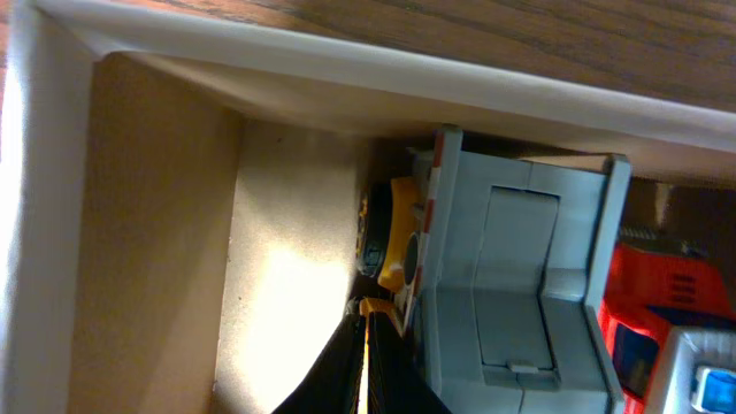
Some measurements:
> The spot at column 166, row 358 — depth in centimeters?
10.7 cm
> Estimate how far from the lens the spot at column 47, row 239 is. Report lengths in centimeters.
5.9 cm
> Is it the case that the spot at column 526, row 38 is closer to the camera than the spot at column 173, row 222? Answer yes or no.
no
